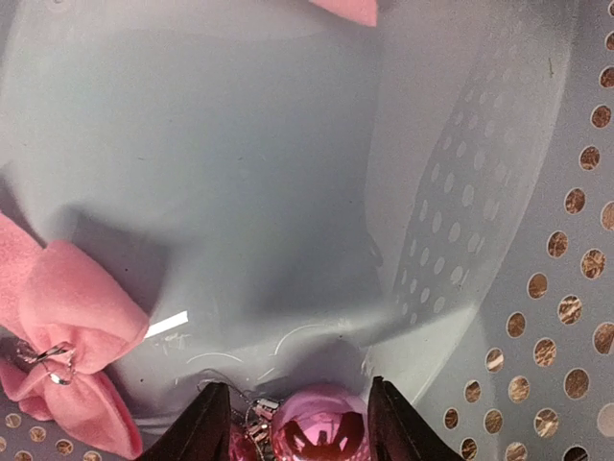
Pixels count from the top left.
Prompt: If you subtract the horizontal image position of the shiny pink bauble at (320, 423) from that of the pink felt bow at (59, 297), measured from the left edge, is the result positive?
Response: No

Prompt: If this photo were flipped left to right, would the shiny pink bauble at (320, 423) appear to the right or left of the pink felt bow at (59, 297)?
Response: Left

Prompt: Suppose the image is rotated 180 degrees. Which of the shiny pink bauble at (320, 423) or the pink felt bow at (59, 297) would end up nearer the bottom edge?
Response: The pink felt bow

